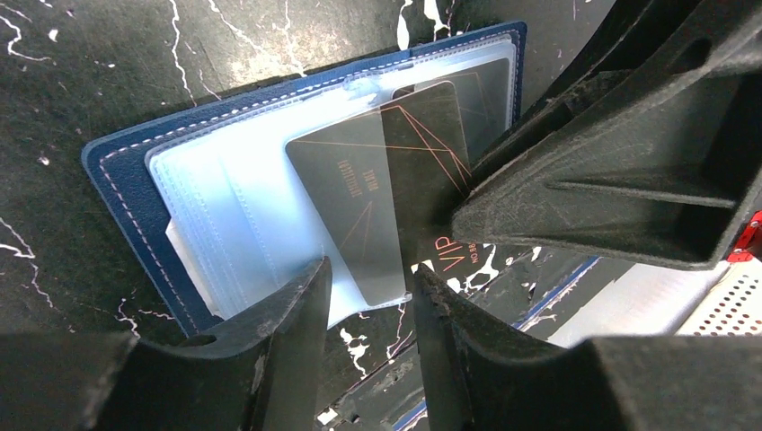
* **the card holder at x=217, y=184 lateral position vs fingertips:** 4.2 cm left.
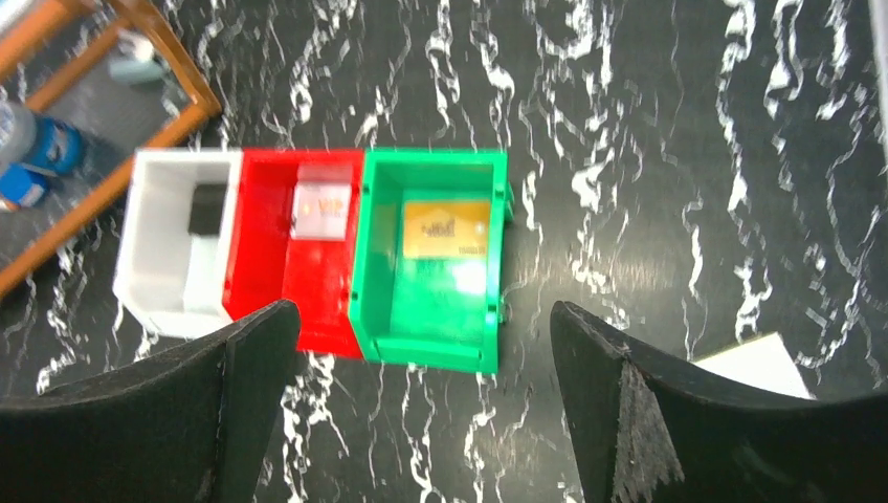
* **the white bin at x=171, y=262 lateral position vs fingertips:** 27.9 cm left.
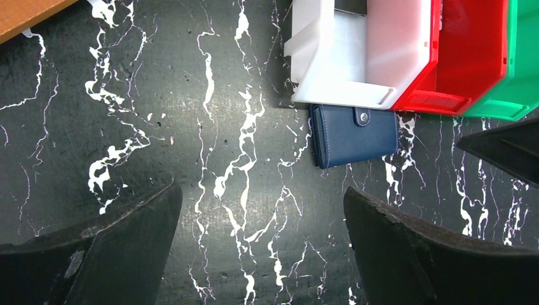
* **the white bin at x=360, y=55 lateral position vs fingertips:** 11.6 cm right.
